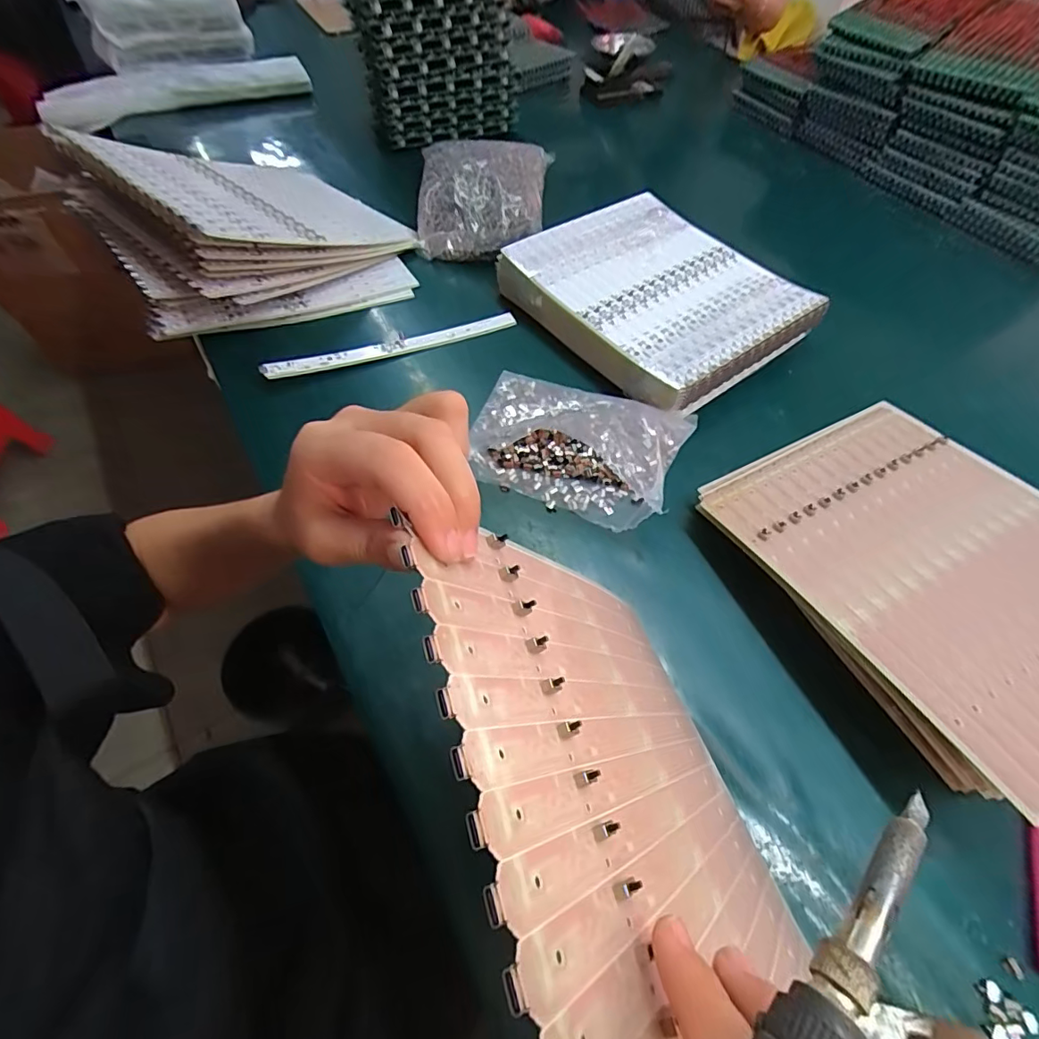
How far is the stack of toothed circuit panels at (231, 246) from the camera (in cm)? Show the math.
Edges: (69, 181), (419, 242)
Physical size ≈ 42.3 cm
Size in the image = √((419 - 69)² + (242 - 181)²) = 355 px
Focal length ≈ 520 px
Depth = focal length · physical size / size in the image = 520 · 42.3 / 355 = 62.0 cm
